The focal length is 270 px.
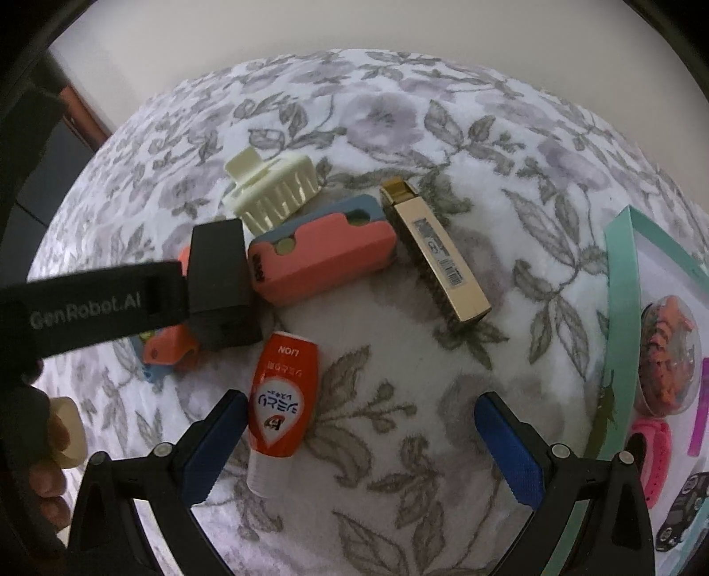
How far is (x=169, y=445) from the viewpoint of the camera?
0.209 feet

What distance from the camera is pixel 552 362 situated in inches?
4.22

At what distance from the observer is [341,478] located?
105 mm

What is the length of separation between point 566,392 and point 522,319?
4.5 centimetres

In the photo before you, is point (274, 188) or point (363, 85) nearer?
point (274, 188)

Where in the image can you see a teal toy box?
(621, 310)

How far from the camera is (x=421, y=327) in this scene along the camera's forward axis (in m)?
0.122

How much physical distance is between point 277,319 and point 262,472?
7.3 cm

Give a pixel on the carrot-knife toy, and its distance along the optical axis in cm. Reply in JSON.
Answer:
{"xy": [319, 253], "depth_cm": 11.7}

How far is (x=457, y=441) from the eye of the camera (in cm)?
10.4

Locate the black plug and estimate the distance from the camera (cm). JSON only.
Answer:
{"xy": [222, 275], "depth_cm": 10.1}

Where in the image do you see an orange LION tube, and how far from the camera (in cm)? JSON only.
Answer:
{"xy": [284, 399], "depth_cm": 10.1}

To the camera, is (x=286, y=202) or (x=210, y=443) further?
(x=286, y=202)

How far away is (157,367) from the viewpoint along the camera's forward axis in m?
0.116

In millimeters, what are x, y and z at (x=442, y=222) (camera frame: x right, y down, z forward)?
(45, -48, 136)

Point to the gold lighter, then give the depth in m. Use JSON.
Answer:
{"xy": [434, 253], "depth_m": 0.111}

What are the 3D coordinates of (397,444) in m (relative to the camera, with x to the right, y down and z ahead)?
(0.016, 0.057, 0.107)

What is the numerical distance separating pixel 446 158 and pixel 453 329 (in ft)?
0.369

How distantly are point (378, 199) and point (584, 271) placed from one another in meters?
0.129

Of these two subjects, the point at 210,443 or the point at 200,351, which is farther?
the point at 200,351

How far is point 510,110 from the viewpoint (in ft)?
0.536

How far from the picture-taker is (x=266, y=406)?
0.327 ft
